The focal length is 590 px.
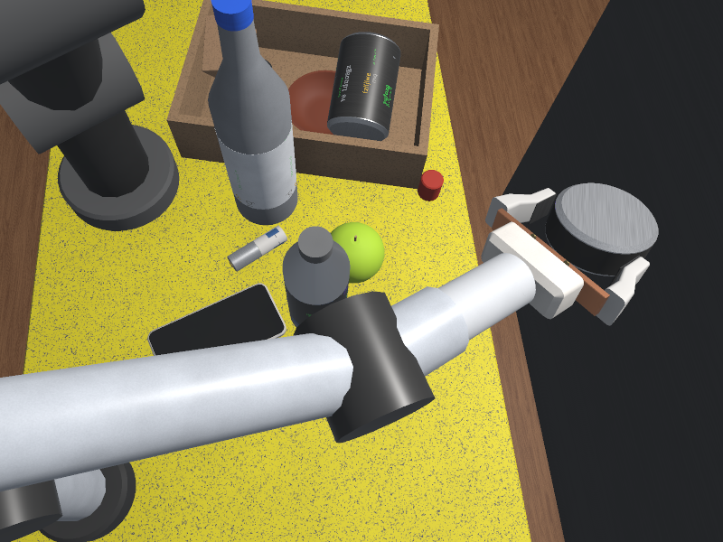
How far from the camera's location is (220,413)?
306mm

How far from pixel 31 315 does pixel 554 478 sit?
112.7 centimetres

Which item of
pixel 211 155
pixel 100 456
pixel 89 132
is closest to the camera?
pixel 100 456

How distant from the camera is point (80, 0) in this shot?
1.063 ft

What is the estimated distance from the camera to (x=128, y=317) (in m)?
0.652

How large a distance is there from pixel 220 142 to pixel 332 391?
329 millimetres

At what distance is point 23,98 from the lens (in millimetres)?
491

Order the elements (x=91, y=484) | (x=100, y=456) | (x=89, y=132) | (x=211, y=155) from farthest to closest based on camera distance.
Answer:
1. (x=211, y=155)
2. (x=89, y=132)
3. (x=91, y=484)
4. (x=100, y=456)

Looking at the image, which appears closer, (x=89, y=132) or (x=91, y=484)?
(x=91, y=484)

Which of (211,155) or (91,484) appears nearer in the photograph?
(91,484)

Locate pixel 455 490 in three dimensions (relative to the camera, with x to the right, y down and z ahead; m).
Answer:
(0.096, 0.226, 0.602)

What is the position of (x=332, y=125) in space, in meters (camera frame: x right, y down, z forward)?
(-0.034, -0.170, 0.681)

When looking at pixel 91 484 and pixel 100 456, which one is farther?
pixel 91 484

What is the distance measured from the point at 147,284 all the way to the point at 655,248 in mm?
718

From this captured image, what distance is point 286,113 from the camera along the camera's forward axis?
0.547 m

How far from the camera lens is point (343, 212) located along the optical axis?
28.31 inches

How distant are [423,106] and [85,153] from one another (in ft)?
1.231

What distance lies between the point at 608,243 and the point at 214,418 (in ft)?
1.068

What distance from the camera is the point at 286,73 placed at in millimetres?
793

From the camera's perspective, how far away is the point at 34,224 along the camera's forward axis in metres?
1.506

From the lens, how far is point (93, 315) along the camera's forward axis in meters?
0.651

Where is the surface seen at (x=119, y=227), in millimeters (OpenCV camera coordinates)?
(-280, -51, 679)

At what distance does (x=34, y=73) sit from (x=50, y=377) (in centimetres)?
23.8
